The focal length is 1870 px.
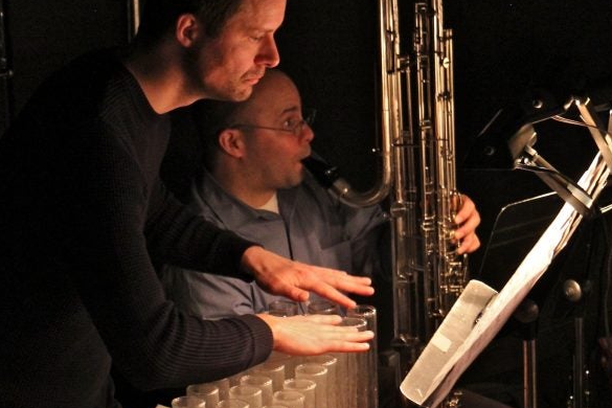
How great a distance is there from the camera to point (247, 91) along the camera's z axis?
389 cm

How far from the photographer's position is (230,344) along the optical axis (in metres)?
3.34

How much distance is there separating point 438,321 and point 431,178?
0.45m

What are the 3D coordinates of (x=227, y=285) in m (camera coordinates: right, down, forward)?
(-0.23, 0.24, 5.58)

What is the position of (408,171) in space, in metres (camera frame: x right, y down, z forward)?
(0.33, -0.11, 6.01)

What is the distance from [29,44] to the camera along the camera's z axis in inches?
227

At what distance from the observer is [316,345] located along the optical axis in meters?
3.45

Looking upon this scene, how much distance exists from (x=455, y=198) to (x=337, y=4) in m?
1.35

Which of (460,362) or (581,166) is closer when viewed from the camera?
(460,362)

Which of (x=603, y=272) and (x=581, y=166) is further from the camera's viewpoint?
(x=581, y=166)

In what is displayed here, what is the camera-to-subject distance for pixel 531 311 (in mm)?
4082

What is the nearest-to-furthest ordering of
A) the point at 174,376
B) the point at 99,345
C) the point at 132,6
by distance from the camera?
the point at 174,376
the point at 99,345
the point at 132,6

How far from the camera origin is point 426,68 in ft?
19.3

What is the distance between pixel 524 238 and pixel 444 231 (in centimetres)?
151

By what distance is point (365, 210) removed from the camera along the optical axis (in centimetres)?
639

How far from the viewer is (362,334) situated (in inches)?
141

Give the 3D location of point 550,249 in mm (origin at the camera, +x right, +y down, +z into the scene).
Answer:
(508, 94, 3881)

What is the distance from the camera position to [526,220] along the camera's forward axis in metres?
4.28

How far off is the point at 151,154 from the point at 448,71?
83.0 inches

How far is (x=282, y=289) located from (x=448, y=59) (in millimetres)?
1960

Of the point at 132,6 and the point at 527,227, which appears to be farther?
the point at 132,6

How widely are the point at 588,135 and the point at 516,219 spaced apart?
2435 mm

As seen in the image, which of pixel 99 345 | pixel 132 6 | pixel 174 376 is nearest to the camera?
pixel 174 376
